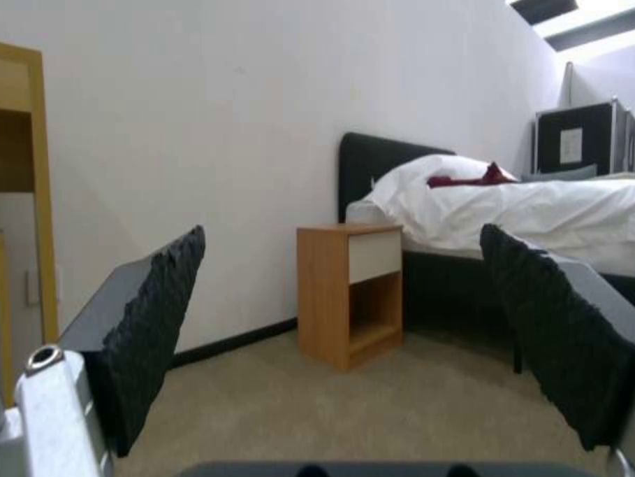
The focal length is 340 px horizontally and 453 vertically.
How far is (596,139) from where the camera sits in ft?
12.020

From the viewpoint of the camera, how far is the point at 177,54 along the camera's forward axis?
1427 mm

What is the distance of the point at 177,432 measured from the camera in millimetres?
1058

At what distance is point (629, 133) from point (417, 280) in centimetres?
417.5

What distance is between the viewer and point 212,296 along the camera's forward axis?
1565 mm

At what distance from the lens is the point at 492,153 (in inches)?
133.23

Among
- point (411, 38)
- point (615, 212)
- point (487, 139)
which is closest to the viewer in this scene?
point (615, 212)

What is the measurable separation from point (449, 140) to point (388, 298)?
1.630 metres

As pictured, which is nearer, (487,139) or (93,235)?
(93,235)

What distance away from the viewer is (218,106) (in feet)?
5.084

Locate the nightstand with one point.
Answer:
(350,292)

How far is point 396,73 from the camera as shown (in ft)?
7.726

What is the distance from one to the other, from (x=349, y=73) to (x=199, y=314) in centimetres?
135.3

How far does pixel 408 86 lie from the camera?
2450 mm

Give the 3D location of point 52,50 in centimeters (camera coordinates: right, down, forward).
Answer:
(-90.7, -48.2, 116.7)

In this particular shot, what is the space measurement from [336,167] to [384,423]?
1.224m

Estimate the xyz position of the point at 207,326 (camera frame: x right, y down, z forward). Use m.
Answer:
(-0.501, 0.303, 1.557)

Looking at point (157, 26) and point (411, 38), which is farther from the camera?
point (411, 38)
